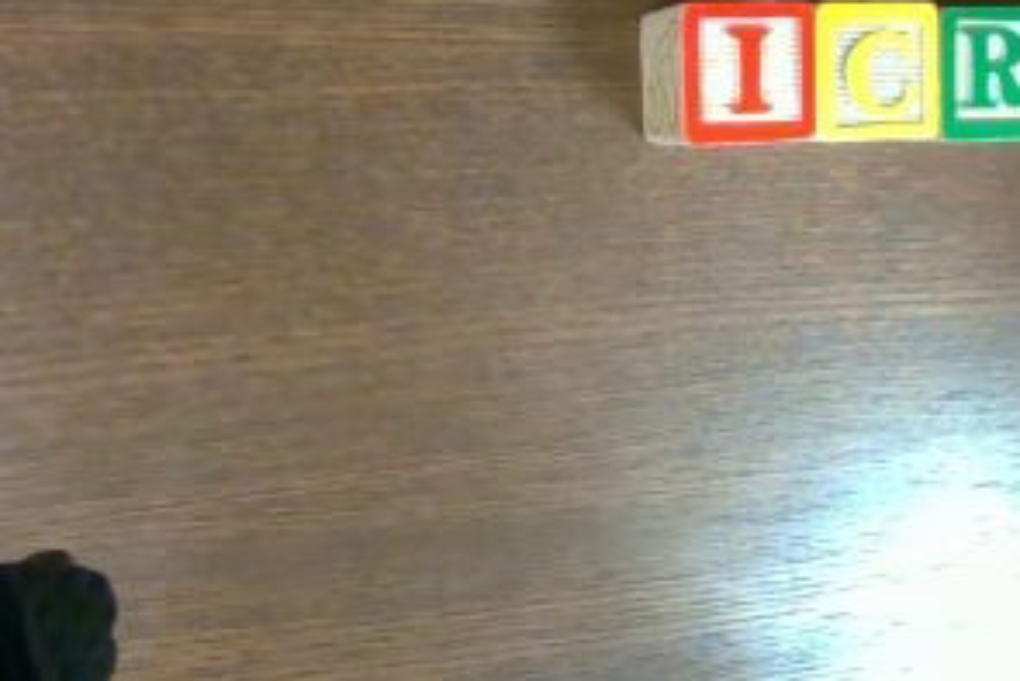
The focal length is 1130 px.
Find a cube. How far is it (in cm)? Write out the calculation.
Pixel: (997, 39)
Edge pixels: (999, 8), (999, 140)
Apparent size = 140 - 8 = 132 px
Real size ~ 3.0 cm
Distance = focal length * real size / apparent size = 1130 * 3.0 / 132 = 25.7 cm
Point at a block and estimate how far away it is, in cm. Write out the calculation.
Pixel: (876, 36)
Edge pixels: (878, 1), (878, 140)
Apparent size = 140 - 1 = 139 px
Real size ~ 3.0 cm
Distance = focal length * real size / apparent size = 1130 * 3.0 / 139 = 24.4 cm
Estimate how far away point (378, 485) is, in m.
0.250
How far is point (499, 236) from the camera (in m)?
0.254
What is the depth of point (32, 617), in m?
0.079
